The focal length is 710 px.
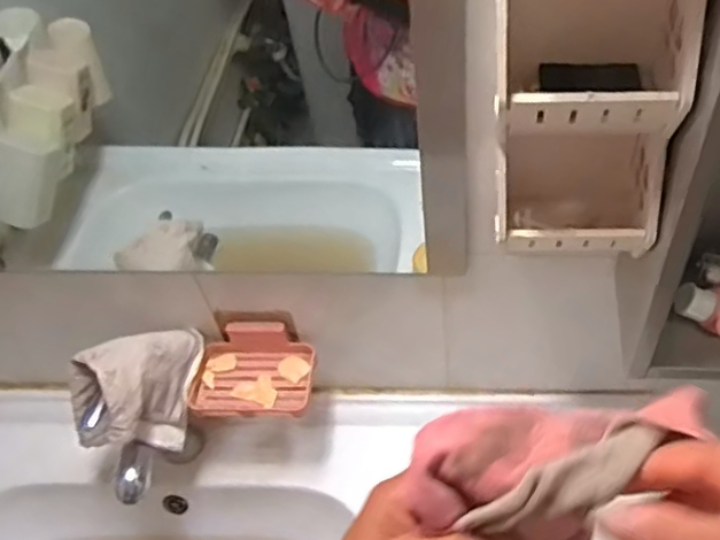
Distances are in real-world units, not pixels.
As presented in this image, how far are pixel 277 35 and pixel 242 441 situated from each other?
59.28 inches

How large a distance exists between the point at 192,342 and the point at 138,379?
0.258 ft

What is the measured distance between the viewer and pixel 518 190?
0.573 metres

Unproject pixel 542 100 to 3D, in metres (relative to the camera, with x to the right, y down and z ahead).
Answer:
(0.114, -0.103, 0.435)

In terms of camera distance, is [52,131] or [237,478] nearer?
[237,478]

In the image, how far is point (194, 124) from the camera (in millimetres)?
1782

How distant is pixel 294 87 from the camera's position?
225.5cm

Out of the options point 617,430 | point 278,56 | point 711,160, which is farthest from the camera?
point 278,56

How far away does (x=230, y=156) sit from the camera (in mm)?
1188

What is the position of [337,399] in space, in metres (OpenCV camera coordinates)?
(-0.024, 0.158, 0.867)

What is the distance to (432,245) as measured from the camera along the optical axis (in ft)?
2.179

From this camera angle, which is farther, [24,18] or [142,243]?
[24,18]

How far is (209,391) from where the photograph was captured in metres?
0.794

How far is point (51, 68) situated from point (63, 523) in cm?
59.7

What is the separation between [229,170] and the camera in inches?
46.73

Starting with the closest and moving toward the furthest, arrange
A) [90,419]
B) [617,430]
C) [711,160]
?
[617,430] < [711,160] < [90,419]

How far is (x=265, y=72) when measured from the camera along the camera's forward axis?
85.72 inches

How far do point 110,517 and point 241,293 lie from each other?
0.961ft

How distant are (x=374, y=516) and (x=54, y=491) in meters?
0.612

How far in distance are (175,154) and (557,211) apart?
2.509 feet

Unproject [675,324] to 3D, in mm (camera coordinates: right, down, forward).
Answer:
(280, 48, 595)

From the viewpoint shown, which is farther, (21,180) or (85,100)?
(85,100)

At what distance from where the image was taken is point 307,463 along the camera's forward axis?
0.852 meters
